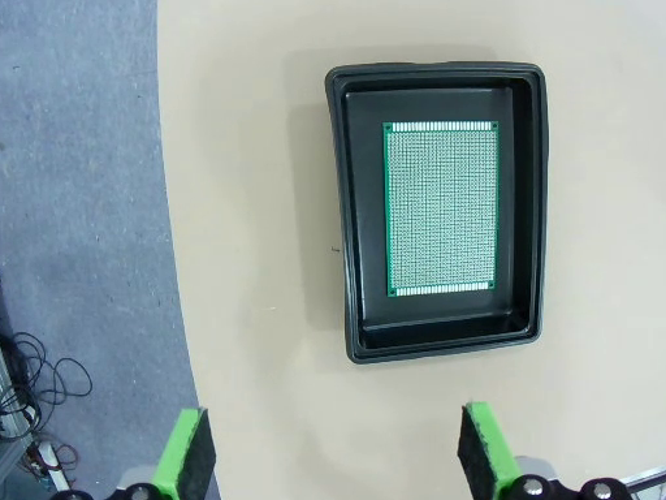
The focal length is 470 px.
I wonder if the spot at pixel 392,370 is further away from the camera than the spot at pixel 98,26. Reply YES or NO.
NO
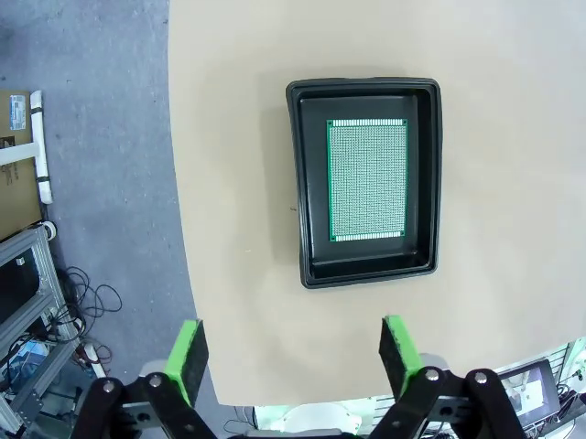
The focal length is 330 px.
I wonder if the spot at pixel 400,197 is further away from the camera than the spot at pixel 208,395. Reply YES or NO.
NO
